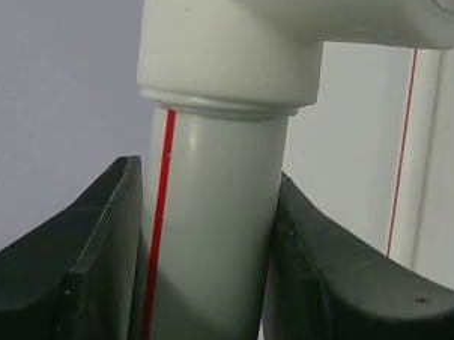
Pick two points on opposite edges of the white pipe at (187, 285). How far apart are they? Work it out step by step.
Actual span ≈ 2.4 cm
Edge pixels: (140, 279), (262, 295)
Span in pixels = √((262 - 140)² + (295 - 279)²) = 123 px
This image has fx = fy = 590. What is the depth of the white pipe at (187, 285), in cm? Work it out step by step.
Depth = focal length · actual span / span in pixels = 590 · 2.4 / 123 = 11.5 cm
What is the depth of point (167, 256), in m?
0.110
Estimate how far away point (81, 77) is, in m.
0.567
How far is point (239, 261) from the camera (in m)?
0.110
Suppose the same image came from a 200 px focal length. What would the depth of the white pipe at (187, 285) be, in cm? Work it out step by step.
Depth = focal length · actual span / span in pixels = 200 · 2.4 / 123 = 3.9 cm
